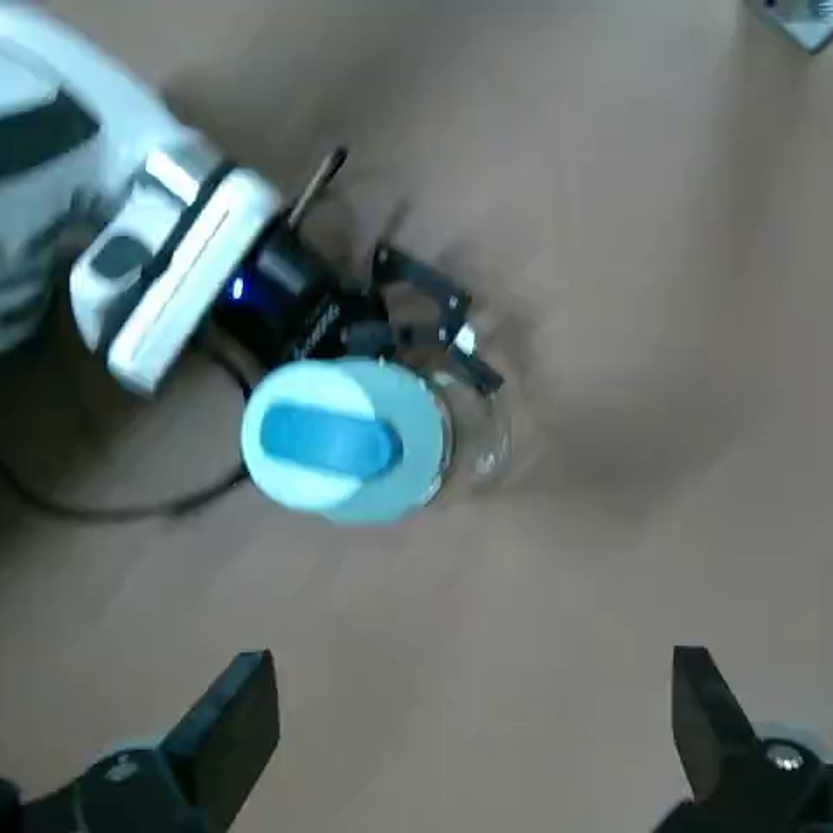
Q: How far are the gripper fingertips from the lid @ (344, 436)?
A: 10.4cm
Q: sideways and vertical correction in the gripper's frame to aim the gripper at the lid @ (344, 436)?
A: 5.1cm to the left; 4.0cm up
